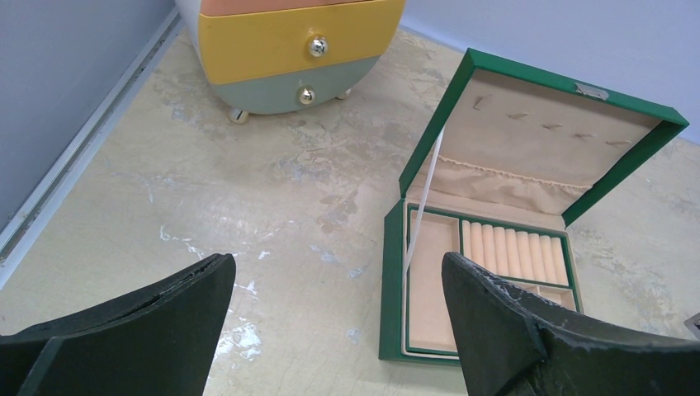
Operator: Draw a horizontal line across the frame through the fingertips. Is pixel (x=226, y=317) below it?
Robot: Yes.
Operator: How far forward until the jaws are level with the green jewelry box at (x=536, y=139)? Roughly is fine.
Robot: 21 centimetres.
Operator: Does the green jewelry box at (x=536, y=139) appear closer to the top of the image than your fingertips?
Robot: Yes.
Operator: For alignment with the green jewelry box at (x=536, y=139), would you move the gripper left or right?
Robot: Right.
